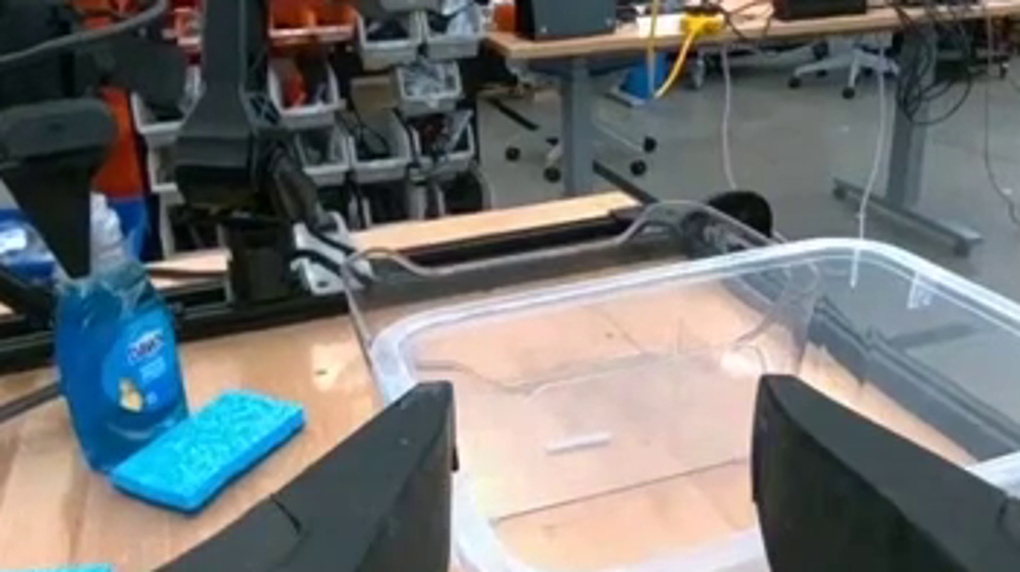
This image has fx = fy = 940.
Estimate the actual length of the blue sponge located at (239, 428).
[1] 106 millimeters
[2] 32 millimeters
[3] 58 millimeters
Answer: 1
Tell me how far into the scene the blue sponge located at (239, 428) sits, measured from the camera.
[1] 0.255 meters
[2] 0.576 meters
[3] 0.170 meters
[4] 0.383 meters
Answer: 2
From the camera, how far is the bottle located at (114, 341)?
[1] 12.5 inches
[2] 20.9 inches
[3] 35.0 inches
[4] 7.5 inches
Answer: 2
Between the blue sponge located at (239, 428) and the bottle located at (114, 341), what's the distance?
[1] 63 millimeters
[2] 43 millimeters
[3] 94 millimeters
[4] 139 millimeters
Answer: 3
